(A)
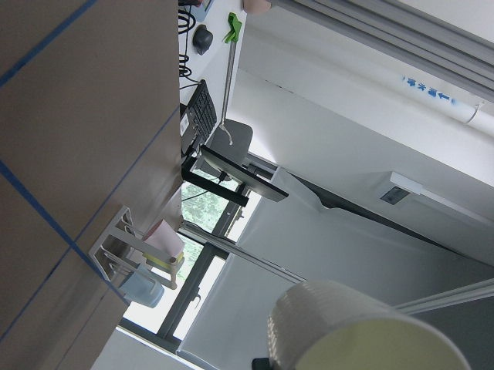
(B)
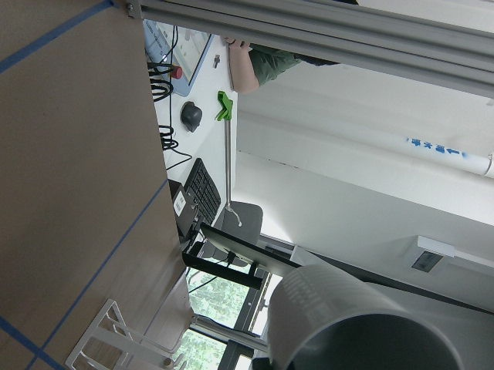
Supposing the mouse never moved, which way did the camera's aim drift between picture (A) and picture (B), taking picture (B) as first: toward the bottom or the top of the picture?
The bottom

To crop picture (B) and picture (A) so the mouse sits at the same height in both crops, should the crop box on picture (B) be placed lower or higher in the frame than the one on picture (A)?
Lower

